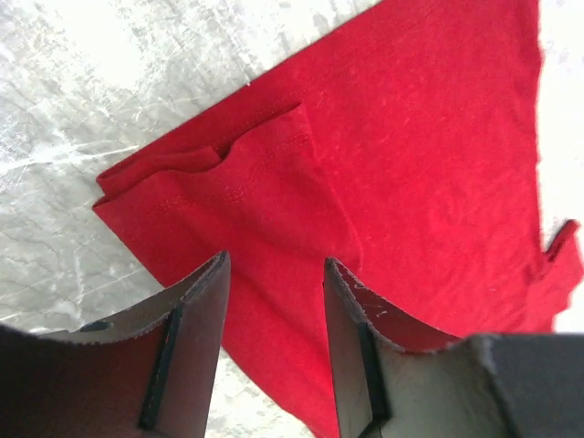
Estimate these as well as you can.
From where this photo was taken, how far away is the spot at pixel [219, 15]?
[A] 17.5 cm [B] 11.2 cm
A
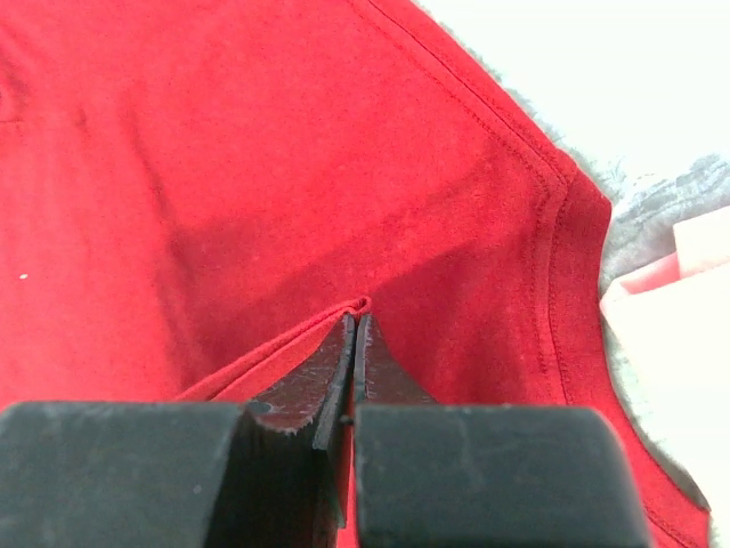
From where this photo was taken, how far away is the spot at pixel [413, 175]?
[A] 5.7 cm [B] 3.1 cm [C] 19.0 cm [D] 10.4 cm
C
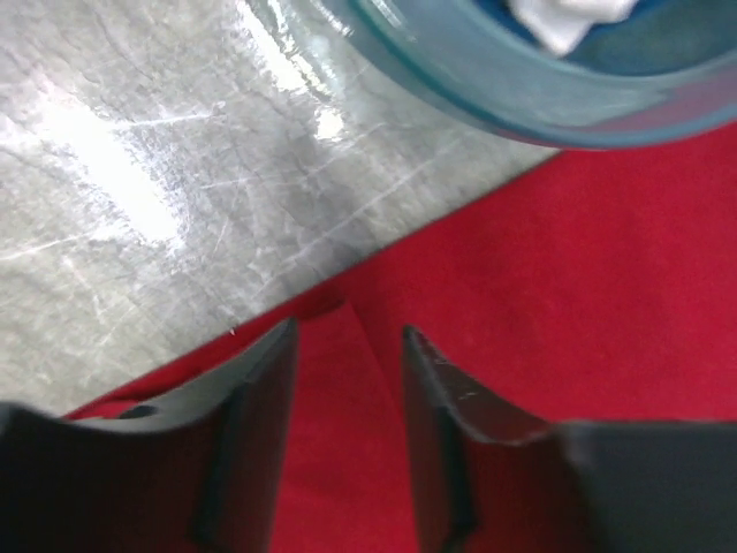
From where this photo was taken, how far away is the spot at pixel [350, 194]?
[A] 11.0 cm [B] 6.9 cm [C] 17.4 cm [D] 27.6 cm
C
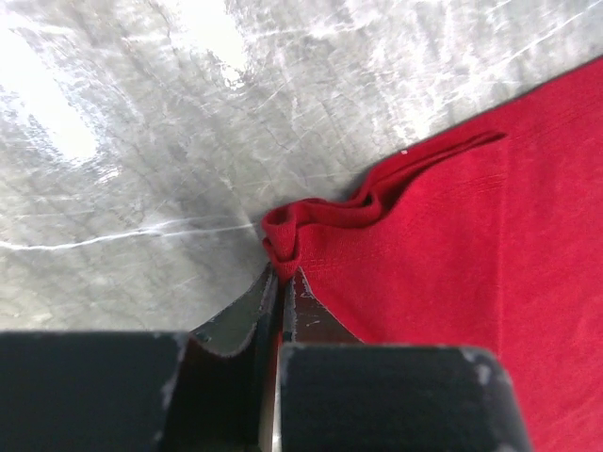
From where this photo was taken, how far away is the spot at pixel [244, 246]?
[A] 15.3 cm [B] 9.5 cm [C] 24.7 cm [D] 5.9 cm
A
